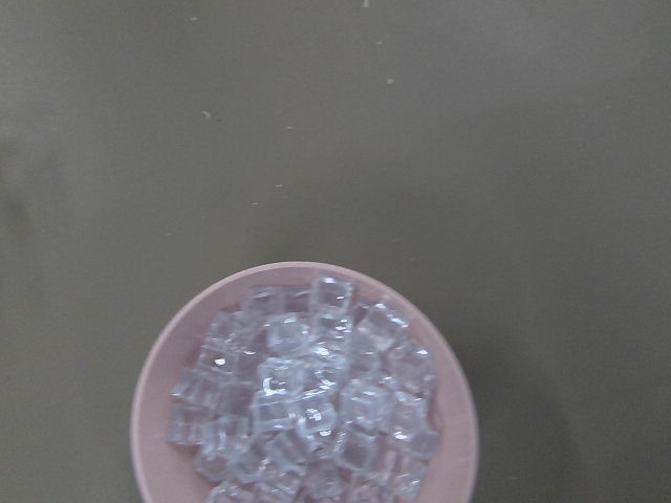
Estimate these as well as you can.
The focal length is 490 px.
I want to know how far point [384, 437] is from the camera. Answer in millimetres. I'd estimate 326 mm.
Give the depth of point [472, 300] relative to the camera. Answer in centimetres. It's roughly 37.9 cm from the lens.
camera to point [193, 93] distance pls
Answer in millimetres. That's 408 mm.
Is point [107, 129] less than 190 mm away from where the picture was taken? nope
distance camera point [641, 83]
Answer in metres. Its depth is about 0.393 m.
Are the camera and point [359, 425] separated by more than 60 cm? nope
